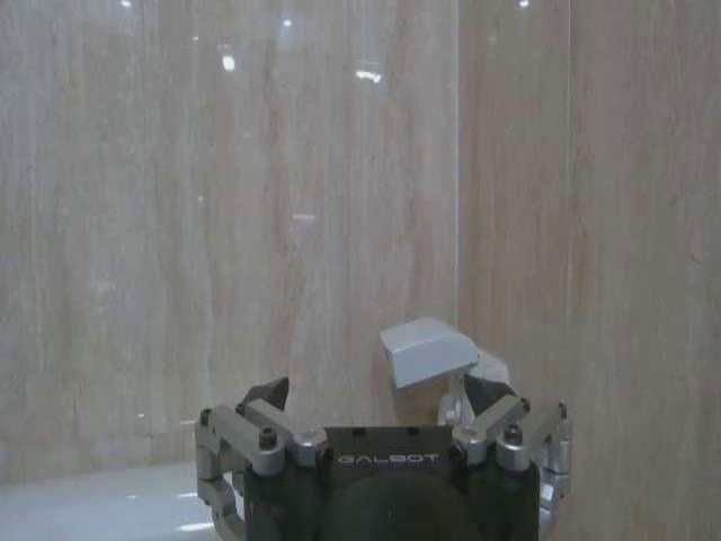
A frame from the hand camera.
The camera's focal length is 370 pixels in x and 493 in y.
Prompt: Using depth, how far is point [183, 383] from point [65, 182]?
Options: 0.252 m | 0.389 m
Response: 0.252 m

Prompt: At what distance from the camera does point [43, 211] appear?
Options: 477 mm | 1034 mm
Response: 477 mm

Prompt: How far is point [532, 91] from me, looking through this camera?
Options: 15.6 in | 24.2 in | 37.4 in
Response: 15.6 in

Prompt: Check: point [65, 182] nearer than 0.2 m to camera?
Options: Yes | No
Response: No

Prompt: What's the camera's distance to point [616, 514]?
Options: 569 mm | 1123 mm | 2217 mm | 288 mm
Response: 288 mm

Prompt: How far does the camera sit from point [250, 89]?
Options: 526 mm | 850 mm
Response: 526 mm

